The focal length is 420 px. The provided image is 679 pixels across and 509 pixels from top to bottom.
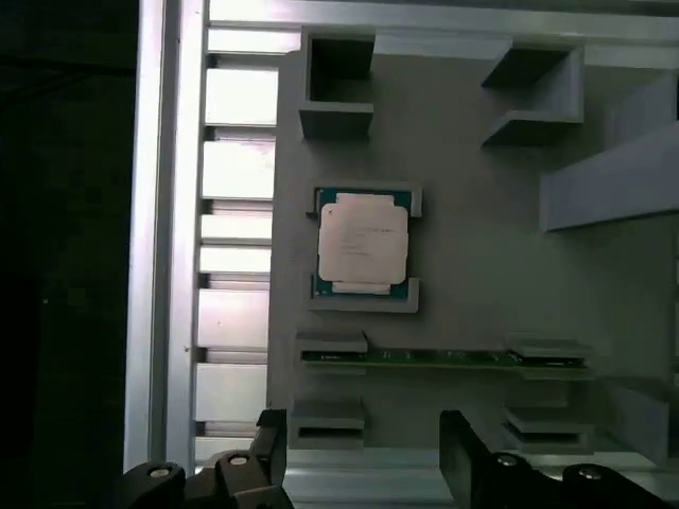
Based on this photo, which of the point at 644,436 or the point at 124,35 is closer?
the point at 644,436

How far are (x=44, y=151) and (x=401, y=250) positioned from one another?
115.8 centimetres

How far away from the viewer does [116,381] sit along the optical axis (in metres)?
1.026

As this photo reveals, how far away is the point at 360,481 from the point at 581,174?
19.3 cm

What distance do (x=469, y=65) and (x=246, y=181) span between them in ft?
0.417

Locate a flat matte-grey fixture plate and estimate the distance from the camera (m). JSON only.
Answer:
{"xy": [467, 244], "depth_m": 0.214}

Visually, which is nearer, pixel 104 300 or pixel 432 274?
pixel 432 274

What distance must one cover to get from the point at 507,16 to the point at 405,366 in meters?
0.182

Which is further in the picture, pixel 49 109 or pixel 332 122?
pixel 49 109

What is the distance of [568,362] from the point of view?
0.678ft

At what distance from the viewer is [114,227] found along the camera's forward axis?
40.68 inches

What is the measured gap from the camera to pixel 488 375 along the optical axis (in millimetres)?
223

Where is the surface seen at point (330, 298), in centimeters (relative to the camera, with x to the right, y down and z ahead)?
(-0.3, 2.0, 21.2)

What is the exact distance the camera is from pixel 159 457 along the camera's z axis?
0.215 meters

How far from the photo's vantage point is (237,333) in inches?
8.87

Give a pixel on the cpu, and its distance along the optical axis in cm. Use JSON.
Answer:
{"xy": [363, 244], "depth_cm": 20.0}

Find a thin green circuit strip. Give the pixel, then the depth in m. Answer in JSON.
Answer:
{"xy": [440, 360], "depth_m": 0.208}

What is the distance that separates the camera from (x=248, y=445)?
0.229 m

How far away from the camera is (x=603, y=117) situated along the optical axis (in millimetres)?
211

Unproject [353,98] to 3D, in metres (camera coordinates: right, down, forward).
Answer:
(0.008, -0.081, 0.210)
